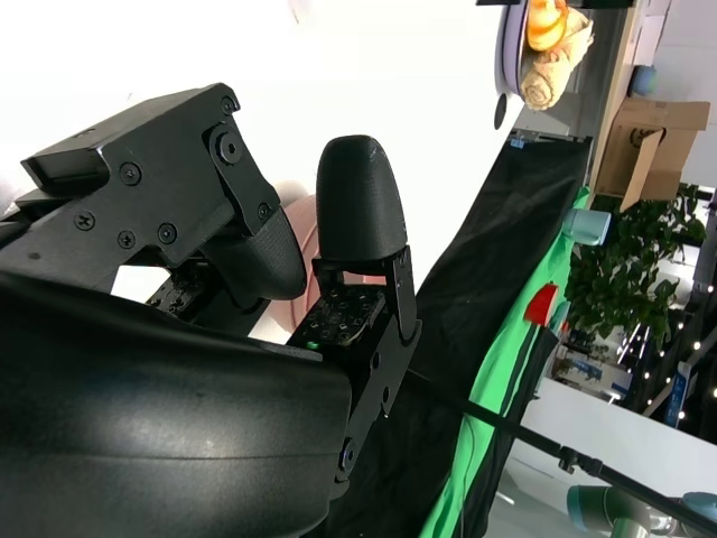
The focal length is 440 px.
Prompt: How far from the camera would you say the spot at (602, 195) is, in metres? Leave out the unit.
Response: 1.799

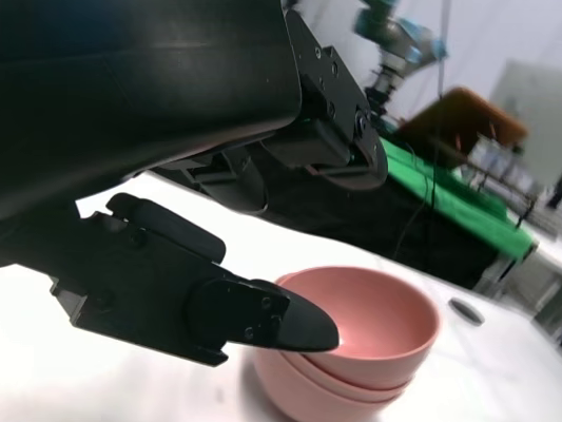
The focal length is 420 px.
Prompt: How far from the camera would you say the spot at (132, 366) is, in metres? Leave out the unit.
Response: 0.274

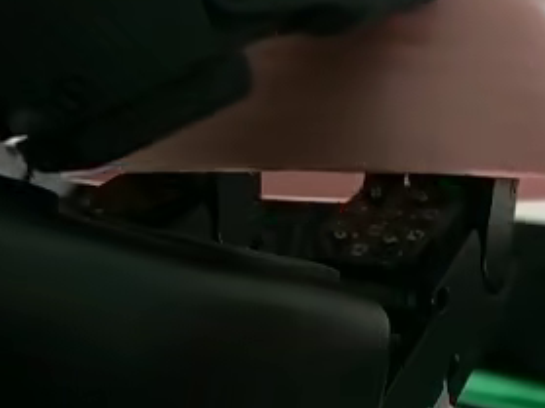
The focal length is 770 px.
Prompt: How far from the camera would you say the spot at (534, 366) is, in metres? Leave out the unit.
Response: 0.792

